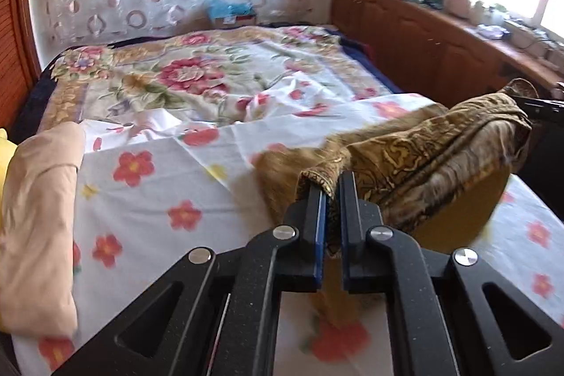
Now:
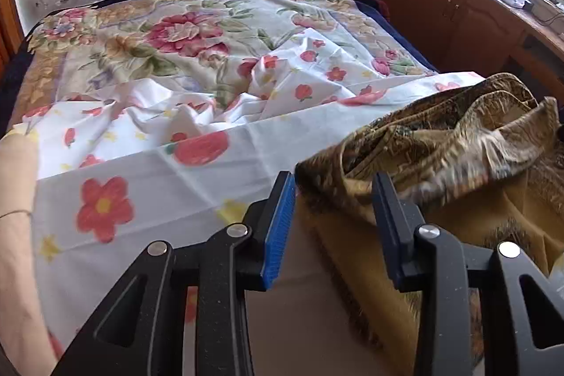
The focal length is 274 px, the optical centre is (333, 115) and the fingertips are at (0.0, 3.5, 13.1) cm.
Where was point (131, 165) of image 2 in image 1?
[155, 145]
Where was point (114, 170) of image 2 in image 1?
[142, 147]
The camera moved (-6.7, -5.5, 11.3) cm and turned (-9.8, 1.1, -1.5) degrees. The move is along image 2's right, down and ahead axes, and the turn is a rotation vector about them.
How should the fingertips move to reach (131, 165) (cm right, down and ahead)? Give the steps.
Same point in image 1: (155, 145)
Lens distortion: significant, but it mostly cancels in the depth
Corrected for the turn = (155, 145) rotated by (9.8, -1.1, 1.5) degrees = (148, 93)
Disparity in y = 93 − 165 = -72 px
Pixels from centre = 93 − 115 = -22 px
Depth = (focal length × move down − pixels from centre × move ahead) / disparity = (274 × (-5.5) − (-22) × 11.3) / (-72) = (-1507 − (-248.6)) / (-72) = -1258.4 / (-72) = 17.5 cm
Right of the camera ≈ -16.4 cm
Down from the camera ≈ 4.1 cm
Offset = (right, down, depth) − fingertips = (-16.4, 4.1, 17.5) − (0.0, 3.5, 13.1) = (-16.4, 0.6, 4.4) cm
Would closing now pinch that exact spot? no
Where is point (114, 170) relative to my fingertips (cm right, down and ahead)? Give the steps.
Same point in image 1: (142, 147)
Lens distortion: too large to triangulate
Depth by eye ≈ 15.9 cm
Right of the camera ≈ -17.1 cm
Down from the camera ≈ 4.3 cm
Offset = (right, down, depth) − fingertips = (-17.1, 4.3, 15.9) − (0.0, 3.5, 13.1) = (-17.1, 0.8, 2.8) cm
Would closing now pinch that exact spot? no
